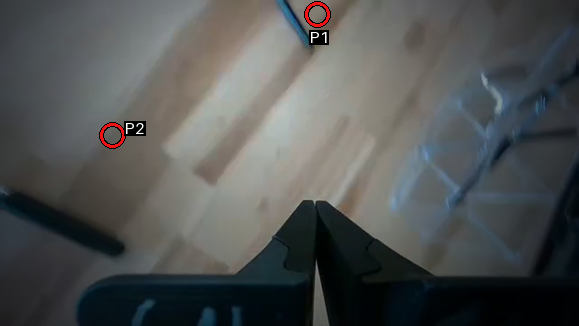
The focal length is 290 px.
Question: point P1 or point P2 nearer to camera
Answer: point P2

